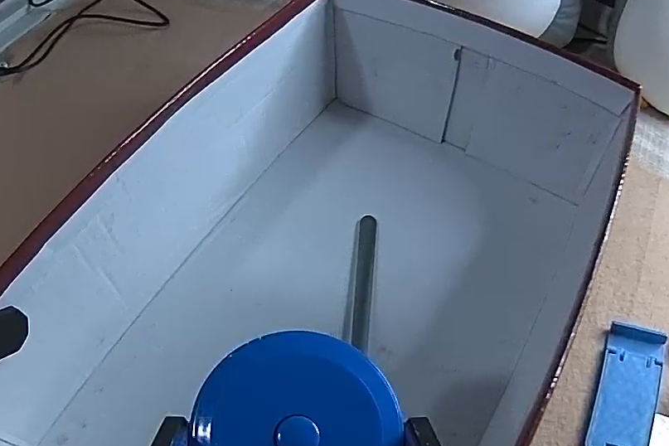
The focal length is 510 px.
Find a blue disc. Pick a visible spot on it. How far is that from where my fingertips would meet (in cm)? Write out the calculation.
Where the fingertips would meet: pixel (297, 438), depth ≈ 12.9 cm
Blue disc: pixel (293, 423), depth ≈ 11.1 cm
Ahead = object depth − fingertip depth = 11.1 − 12.9 = -1.8 cm
Right of the fingertips ≈ -0.1 cm
Down from the fingertips ≈ -0.9 cm
Straight-line distance = √(ahead² + right² + down²) = √((-1.8)² + (-0.1)² + (-0.9)²) = 2.0 cm
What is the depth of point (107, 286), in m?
0.23
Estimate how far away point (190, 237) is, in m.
0.28
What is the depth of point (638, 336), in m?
0.24
